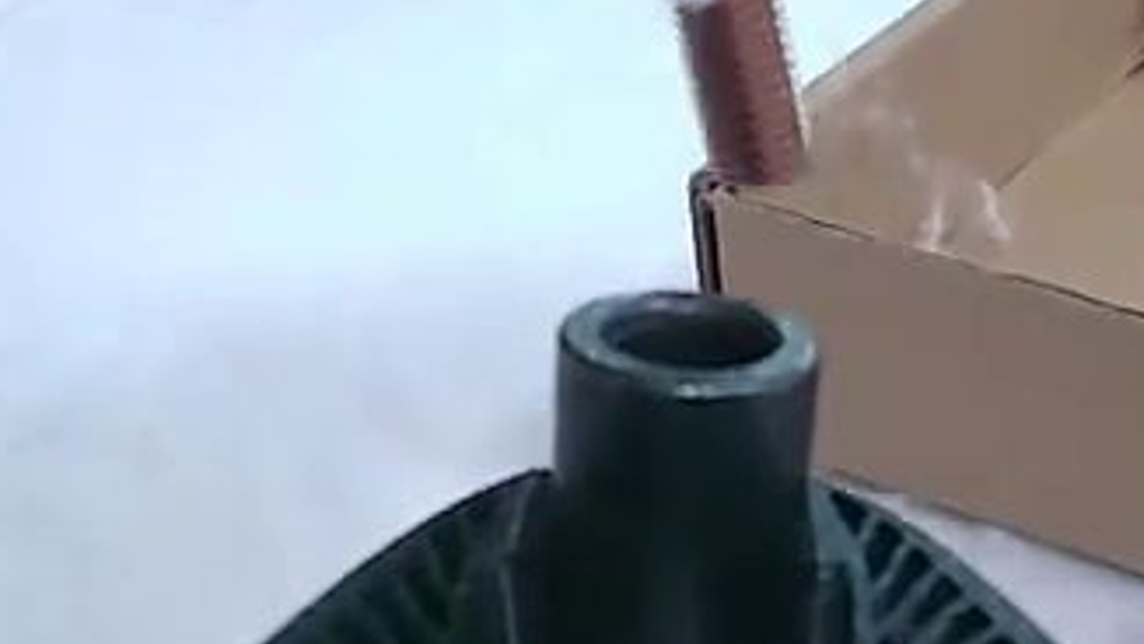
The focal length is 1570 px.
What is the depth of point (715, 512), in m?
0.12
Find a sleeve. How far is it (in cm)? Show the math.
Location: (680, 414)
Edges: (542, 545), (817, 569)
Apparent size = sqrt((817 - 542)**2 + (569 - 545)**2) = 276 px
Actual size ~ 2.2 cm
Distance from the camera = focal length * actual size / apparent size = 1570 * 2.2 / 276 = 12.5 cm
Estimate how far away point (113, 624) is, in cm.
22.6
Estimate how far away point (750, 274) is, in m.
0.21
